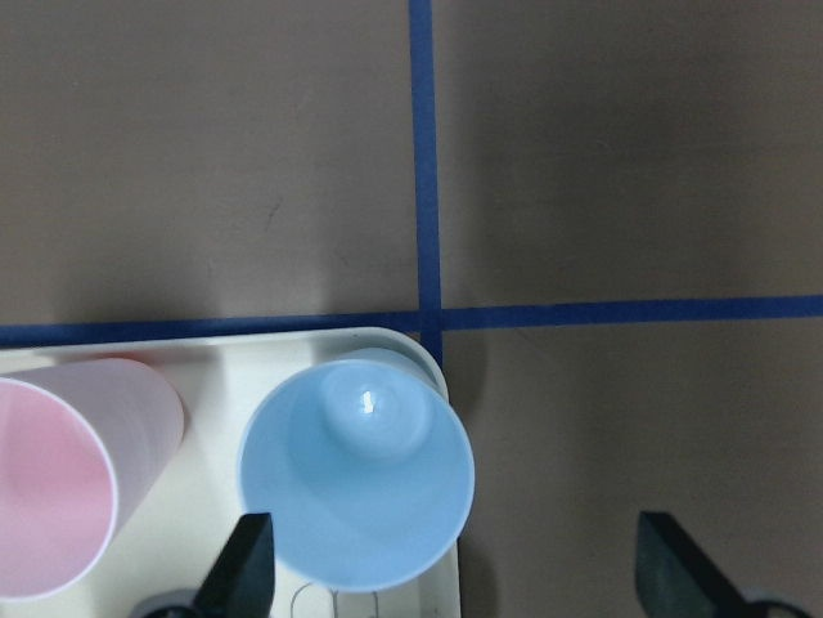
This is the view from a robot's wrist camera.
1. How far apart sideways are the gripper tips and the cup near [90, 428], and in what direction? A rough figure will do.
118 mm to the left, more or less.
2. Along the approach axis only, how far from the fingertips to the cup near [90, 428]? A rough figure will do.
About 34 mm along the axis.
